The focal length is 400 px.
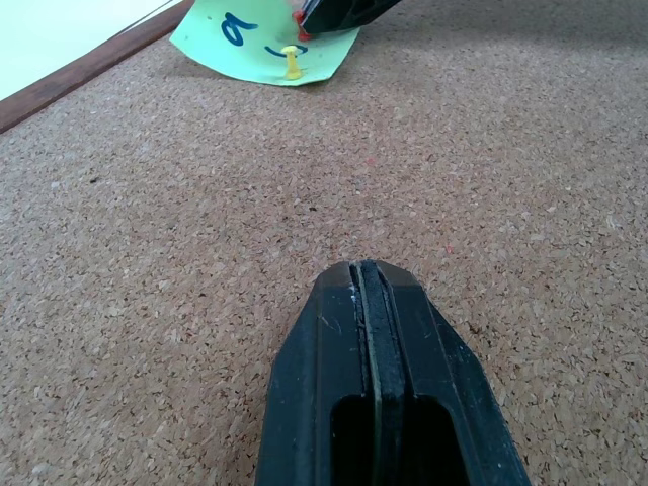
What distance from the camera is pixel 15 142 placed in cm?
15.5

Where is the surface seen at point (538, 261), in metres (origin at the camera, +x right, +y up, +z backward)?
(0.060, -0.005, -0.111)

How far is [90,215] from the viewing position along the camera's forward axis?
0.422ft

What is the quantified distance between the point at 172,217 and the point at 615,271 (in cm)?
13.1

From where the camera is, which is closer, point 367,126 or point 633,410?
point 633,410

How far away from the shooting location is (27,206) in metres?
0.132

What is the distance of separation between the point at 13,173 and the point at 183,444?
0.401 feet

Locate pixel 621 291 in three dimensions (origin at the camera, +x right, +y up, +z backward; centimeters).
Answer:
(7.9, -1.2, -10.4)

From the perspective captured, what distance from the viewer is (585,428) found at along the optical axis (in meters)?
0.083

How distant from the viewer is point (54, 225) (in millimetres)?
126

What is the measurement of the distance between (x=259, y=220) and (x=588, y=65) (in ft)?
0.545

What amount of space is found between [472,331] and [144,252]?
0.311 ft

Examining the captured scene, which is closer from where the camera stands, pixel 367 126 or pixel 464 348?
pixel 464 348

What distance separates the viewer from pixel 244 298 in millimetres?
108

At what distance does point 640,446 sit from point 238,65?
191 mm

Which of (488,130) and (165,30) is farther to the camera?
(165,30)

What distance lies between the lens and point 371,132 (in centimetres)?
15.1

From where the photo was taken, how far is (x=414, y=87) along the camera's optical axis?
6.68 inches

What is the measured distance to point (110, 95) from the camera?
0.174 metres

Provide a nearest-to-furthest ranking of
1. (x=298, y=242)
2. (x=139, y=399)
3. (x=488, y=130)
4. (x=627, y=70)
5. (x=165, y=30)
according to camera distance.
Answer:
(x=139, y=399)
(x=298, y=242)
(x=488, y=130)
(x=627, y=70)
(x=165, y=30)

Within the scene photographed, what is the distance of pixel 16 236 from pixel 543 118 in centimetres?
19.0

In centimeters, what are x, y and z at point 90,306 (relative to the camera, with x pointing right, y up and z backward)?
(-6.3, -1.7, -10.7)

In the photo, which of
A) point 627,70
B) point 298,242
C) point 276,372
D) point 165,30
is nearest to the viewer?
point 276,372
